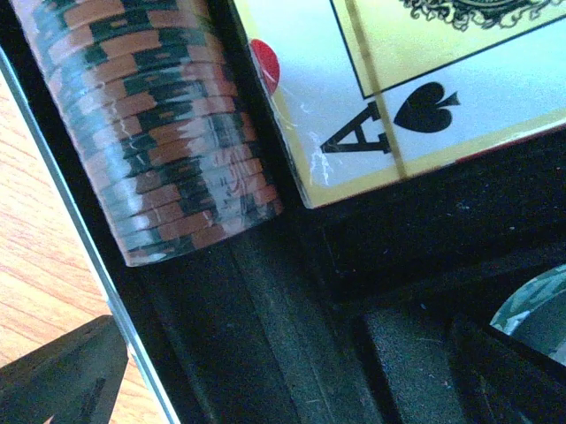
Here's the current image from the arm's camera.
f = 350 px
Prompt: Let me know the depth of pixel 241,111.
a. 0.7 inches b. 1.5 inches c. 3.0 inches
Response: c

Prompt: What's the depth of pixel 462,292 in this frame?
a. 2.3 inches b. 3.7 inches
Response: b

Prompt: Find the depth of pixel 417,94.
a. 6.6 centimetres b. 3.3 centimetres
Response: a

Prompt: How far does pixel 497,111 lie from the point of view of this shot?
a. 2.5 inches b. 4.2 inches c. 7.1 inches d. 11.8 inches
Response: a

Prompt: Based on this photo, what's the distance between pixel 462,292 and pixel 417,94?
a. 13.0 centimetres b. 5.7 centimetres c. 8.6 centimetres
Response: b

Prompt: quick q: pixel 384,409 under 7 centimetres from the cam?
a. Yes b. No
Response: b

